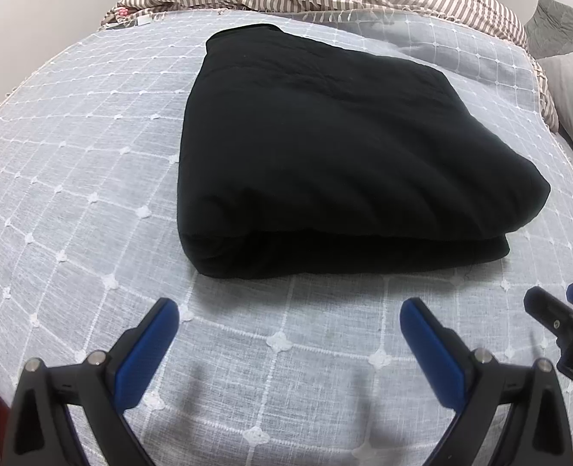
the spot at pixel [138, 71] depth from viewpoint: 35 centimetres
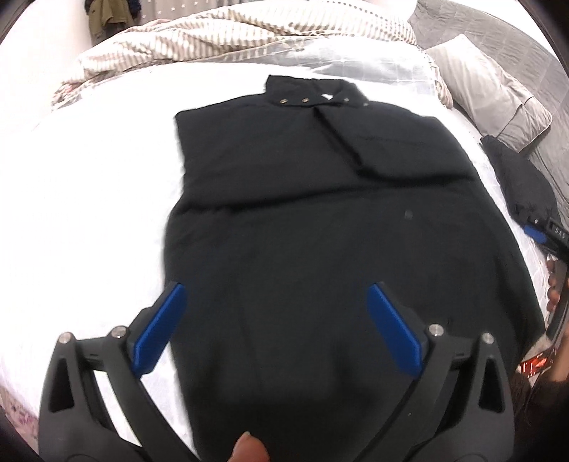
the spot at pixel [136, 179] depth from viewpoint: 26 centimetres
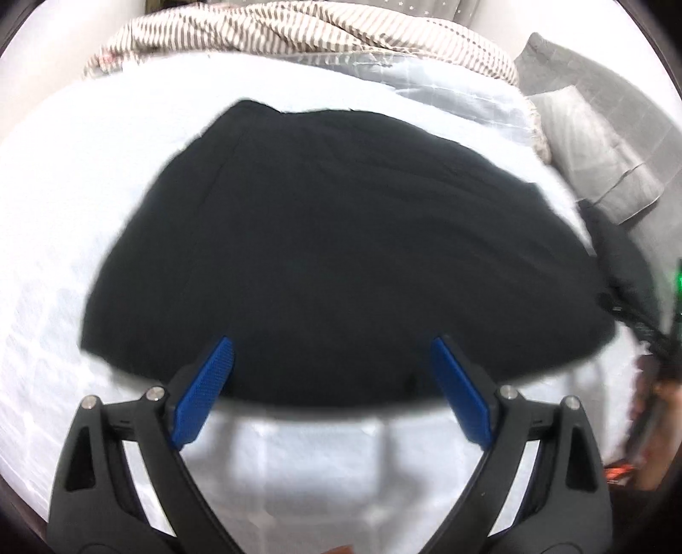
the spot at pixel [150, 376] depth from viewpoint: 11 centimetres
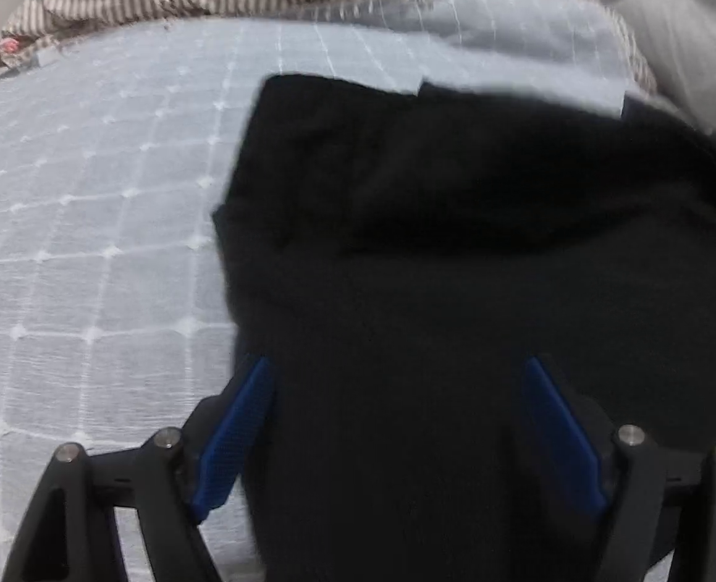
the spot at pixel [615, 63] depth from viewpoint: 61 centimetres
